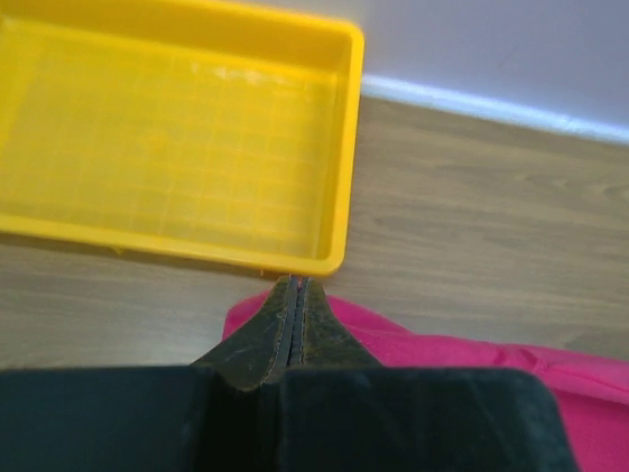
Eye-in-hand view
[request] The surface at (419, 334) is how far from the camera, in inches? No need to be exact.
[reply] 16
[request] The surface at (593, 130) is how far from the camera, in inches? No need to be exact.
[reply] 20
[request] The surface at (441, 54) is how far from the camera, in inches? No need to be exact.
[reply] 17
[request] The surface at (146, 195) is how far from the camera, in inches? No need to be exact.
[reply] 16
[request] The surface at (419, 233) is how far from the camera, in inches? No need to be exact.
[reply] 17
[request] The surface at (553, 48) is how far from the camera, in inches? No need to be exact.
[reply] 16
